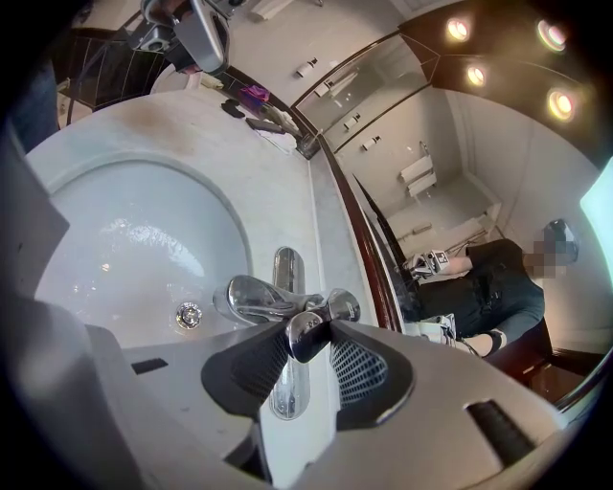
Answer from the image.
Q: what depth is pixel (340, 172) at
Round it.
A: ~42 centimeters
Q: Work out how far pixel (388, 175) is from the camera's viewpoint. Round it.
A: ~120 centimeters
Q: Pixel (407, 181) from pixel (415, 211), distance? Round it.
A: ~40 centimeters
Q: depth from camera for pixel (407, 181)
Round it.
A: ~118 centimeters
